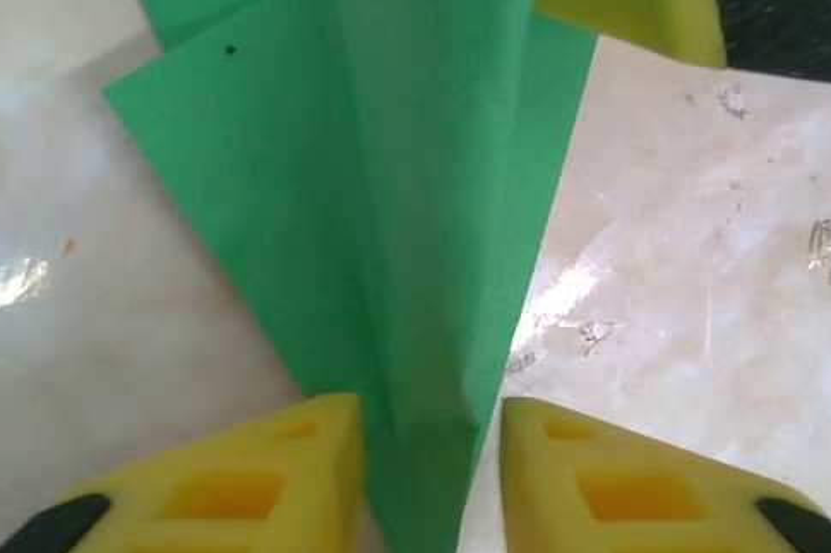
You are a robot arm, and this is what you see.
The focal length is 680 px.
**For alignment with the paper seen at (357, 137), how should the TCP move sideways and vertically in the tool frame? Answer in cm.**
left: 1.1 cm, then up: 3.4 cm

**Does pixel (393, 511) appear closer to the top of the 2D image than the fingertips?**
no

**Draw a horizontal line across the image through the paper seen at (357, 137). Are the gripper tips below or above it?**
below

